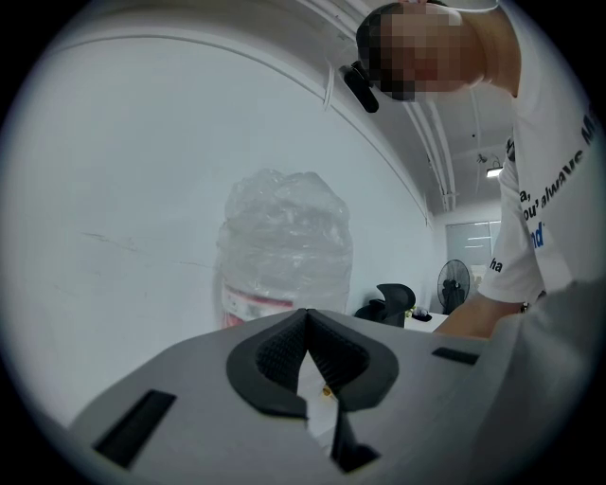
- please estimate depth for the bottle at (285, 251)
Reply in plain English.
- About 17.9 cm.
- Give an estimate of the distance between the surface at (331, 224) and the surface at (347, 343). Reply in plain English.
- I'd say 16.5 cm.
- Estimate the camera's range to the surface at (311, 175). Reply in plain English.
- Estimated at 21.5 cm.
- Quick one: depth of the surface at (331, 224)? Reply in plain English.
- Its depth is about 20.9 cm.
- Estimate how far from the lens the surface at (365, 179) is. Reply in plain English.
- 79.6 cm.
